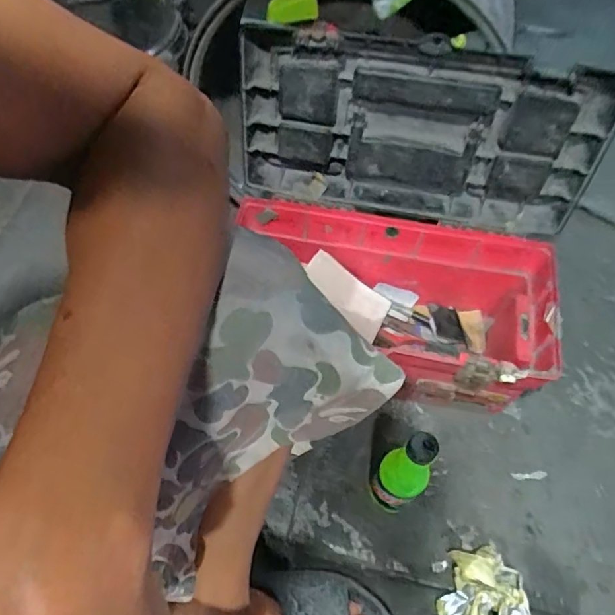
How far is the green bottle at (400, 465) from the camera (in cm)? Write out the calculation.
Edge pixels: (371, 493), (439, 446)
Actual size ≈ 9.6 cm
Size in the image = sqrt((439 - 371)^2 + (493 - 446)^2) = 83 px
Focal length ≈ 510 px
Distance = focal length * actual size / size in the image = 510 * 9.6 / 83 = 59.0 cm
